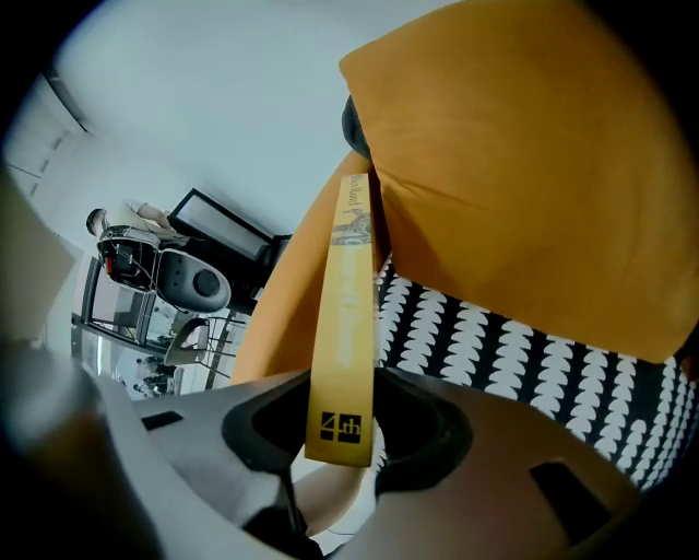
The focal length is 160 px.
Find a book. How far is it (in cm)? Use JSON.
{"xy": [343, 306], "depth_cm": 10.0}
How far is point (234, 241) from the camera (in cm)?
139.8
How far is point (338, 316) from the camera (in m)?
0.098
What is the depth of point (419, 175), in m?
0.159
